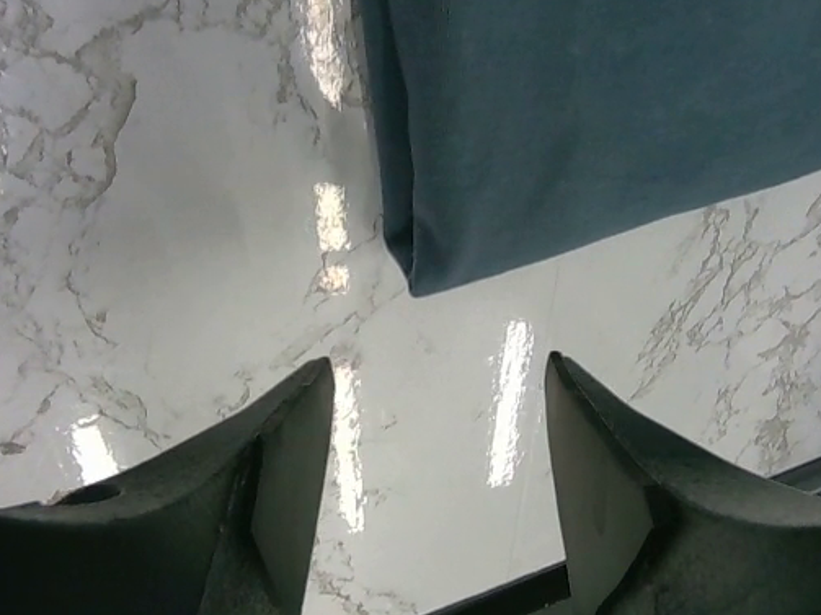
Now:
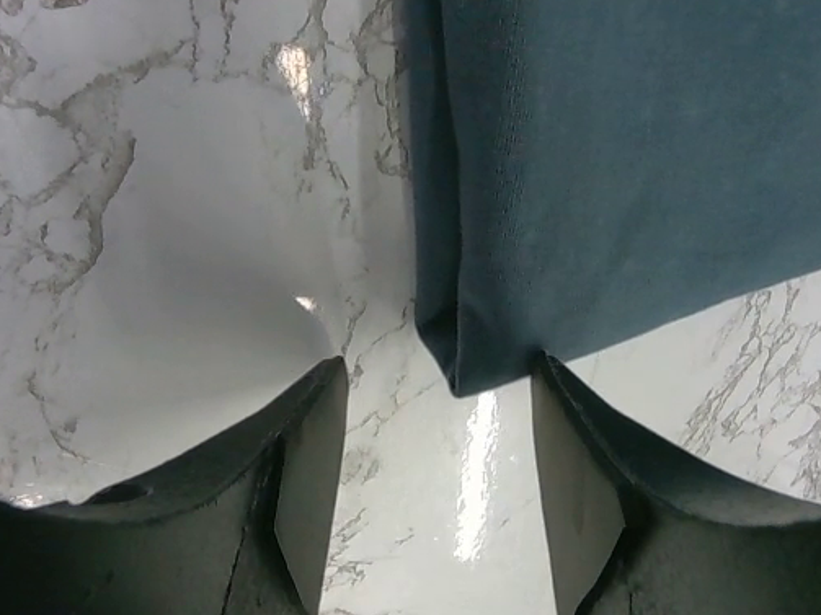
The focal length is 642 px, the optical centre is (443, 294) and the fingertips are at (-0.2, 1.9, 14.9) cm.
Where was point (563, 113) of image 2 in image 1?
[490, 52]
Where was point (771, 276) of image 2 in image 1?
[705, 197]
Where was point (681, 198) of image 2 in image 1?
[610, 125]
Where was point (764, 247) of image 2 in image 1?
[697, 169]
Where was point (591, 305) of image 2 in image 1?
[528, 220]
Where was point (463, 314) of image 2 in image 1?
[417, 227]
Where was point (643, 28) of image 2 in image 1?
out of view
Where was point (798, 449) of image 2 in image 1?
[769, 361]
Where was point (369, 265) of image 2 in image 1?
[340, 183]
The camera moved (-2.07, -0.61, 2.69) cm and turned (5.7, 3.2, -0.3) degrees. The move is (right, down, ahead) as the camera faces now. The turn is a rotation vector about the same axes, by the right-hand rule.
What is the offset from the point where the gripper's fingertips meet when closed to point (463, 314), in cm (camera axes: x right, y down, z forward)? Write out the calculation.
Match in image 1: (417, 227)
Lens distortion: small
With the camera's turn undone = (417, 227) rotated by (-5.7, -3.2, 0.3) degrees = (381, 291)
Disparity in x = 381 - 463 = -82 px
Pixels from centre = 381 - 443 = -62 px
Depth = (focal length · move right - pixels from centre · move ahead) / disparity = (642 · (-2.07) - (-62) · 2.69) / (-82) = (-1328.94 - (-166.78)) / (-82) = -1162.16 / (-82) = 14.2 cm
Right of the camera = (x - centre x) · depth / focal length = (463 - 443) · 14.2 / 642 = 0.4 cm
Down from the camera = (y - centre y) · depth / focal length = (314 - 294) · 14.2 / 642 = 0.4 cm
Offset = (right, down, depth) - fingertips = (0.4, 0.4, 14.2) - (-0.2, 1.9, 14.9) = (0.6, -1.5, -0.7) cm
Would closing now pinch that exact spot? maybe
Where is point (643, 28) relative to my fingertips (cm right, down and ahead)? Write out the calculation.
Match in image 1: out of view, so can't triangulate
Depth ≈ 14.0 cm
Right of the camera = (x - centre x) · depth / focal length = (643 - 443) · 14.0 / 642 = 4.4 cm
Down from the camera = (y - centre y) · depth / focal length = (28 - 294) · 14.0 / 642 = -5.8 cm
Offset = (right, down, depth) - fingertips = (4.4, -5.8, 14.0) - (-0.2, 1.9, 14.9) = (4.6, -7.7, -0.9) cm
Would closing now pinch that exact spot? no
